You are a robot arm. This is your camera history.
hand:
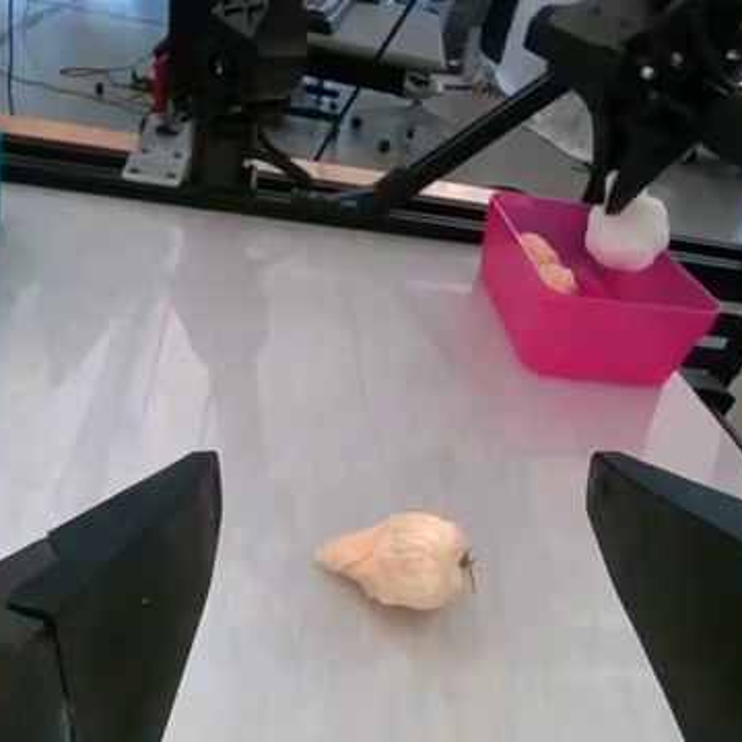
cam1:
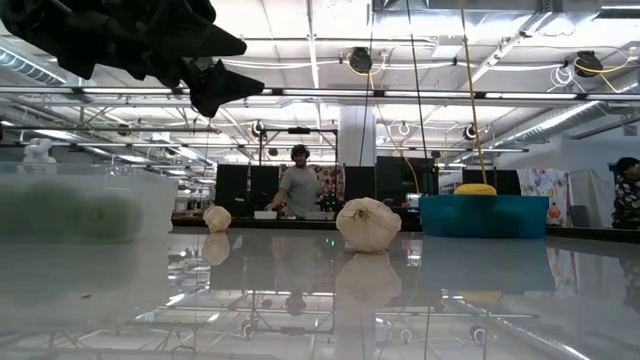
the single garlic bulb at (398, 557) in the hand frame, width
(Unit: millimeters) ~39 millimetres.
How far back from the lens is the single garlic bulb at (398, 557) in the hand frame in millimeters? ~279 millimetres.
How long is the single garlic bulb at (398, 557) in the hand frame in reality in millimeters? ~70 millimetres.
